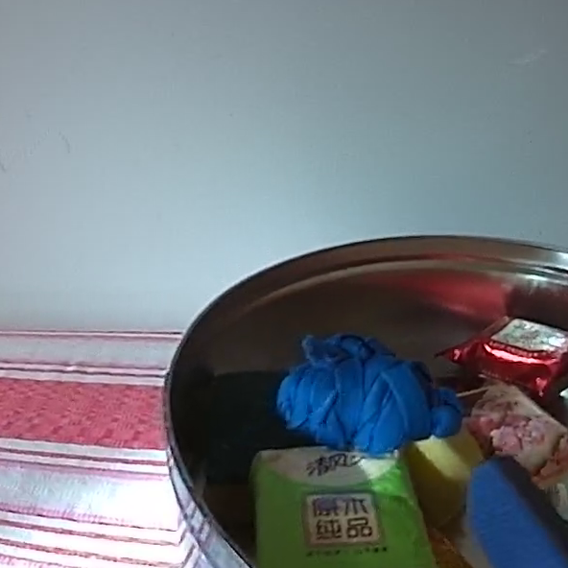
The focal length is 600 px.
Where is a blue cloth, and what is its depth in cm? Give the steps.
Location: (354, 397)
Opposite edges: (348, 449), (395, 356)
Apparent size = sqrt((395 - 348)^2 + (449 - 356)^2) = 104 px
Actual size ≈ 3.6 cm
Distance from the camera = focal length * actual size / apparent size = 600 * 3.6 / 104 = 20.8 cm
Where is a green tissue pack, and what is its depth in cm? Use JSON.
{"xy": [343, 544], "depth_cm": 16.6}
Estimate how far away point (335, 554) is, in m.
0.163
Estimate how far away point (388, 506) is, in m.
0.176
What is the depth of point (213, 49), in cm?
27.9
